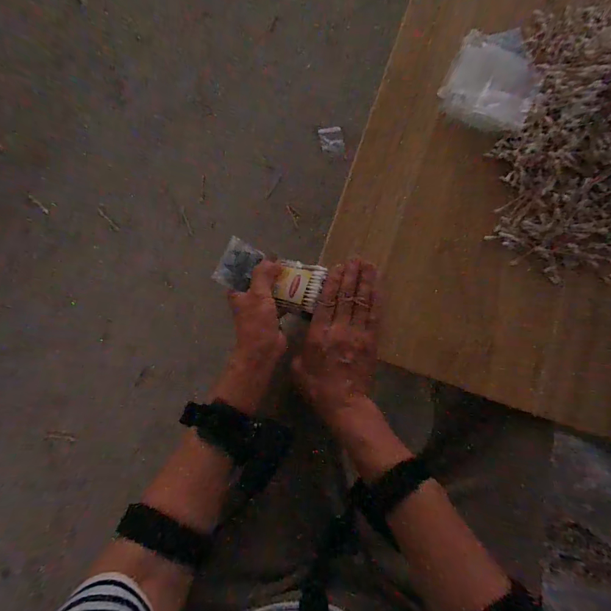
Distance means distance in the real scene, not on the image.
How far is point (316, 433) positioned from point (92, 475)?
7.88 inches

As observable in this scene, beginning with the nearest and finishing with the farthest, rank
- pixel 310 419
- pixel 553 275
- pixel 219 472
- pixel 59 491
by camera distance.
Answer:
pixel 59 491 → pixel 219 472 → pixel 310 419 → pixel 553 275

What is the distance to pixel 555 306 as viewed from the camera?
16.71 inches

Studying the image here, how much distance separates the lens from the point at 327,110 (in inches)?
16.55

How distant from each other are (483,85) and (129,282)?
0.50 metres

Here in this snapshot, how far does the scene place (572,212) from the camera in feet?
1.38

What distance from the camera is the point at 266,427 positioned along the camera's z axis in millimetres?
356

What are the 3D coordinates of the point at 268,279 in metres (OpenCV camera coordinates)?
(-0.043, -0.030, 0.402)

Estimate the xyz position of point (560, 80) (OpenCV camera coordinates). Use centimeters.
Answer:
(32.6, -28.8, 44.4)

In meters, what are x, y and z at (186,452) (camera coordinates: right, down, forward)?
(-0.109, 0.135, 0.317)

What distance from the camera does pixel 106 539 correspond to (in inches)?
10.67

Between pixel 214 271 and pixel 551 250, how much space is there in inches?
16.03

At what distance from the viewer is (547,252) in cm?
42.7

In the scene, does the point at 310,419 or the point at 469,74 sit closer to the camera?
the point at 310,419

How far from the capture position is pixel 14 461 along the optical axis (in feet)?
0.77

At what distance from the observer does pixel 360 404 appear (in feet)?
1.20

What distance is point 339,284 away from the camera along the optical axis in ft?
1.31

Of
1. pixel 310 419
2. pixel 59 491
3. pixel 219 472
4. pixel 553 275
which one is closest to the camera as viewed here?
pixel 59 491

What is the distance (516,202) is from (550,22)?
0.28 metres

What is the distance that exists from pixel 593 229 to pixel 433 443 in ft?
1.10

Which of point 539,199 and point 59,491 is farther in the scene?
point 539,199

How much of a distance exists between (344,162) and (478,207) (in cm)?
18.1

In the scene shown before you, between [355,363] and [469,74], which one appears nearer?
[355,363]
